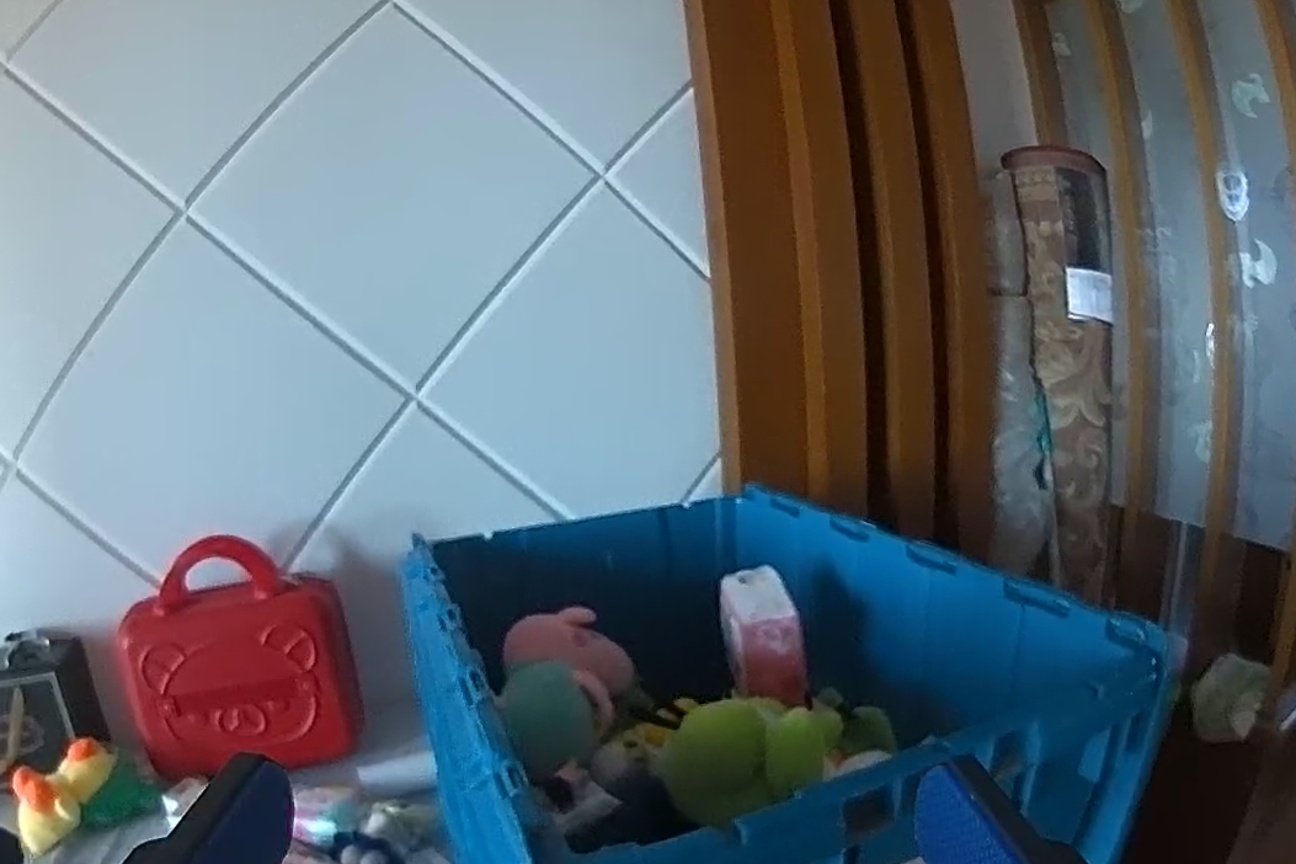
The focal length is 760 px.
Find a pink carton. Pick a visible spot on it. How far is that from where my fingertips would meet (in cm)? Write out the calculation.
Where the fingertips would meet: pixel (612, 744), depth ~ 12.9 cm
Pink carton: pixel (763, 639), depth ~ 58.4 cm
Ahead = object depth - fingertip depth = 58.4 - 12.9 = 45.5 cm
Right of the fingertips ~ 12.2 cm
Down from the fingertips ~ 4.5 cm
Distance = sqrt(ahead**2 + right**2 + down**2) = sqrt(45.5**2 + 12.2**2 + 4.5**2) = 47.3 cm
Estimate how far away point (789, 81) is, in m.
0.934
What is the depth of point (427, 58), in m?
0.889
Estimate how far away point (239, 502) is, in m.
0.939
